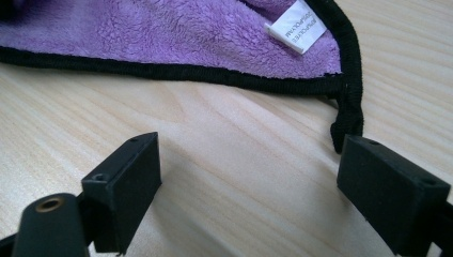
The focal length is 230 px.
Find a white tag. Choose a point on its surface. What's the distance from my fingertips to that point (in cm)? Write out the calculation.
Where the fingertips would meet: at (244, 146), depth ≈ 11.2 cm
White tag: at (297, 29), depth ≈ 9.3 cm
Ahead = object depth - fingertip depth = 9.3 - 11.2 = -1.9 cm
Right of the fingertips ≈ 2.0 cm
Down from the fingertips ≈ -4.8 cm
Total distance = sqrt(ahead^2 + right^2 + down^2) = sqrt((-1.9)^2 + 2.0^2 + (-4.8)^2) = 5.5 cm
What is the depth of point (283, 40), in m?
0.09
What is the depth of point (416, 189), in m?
0.06
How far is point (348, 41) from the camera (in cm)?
9.4
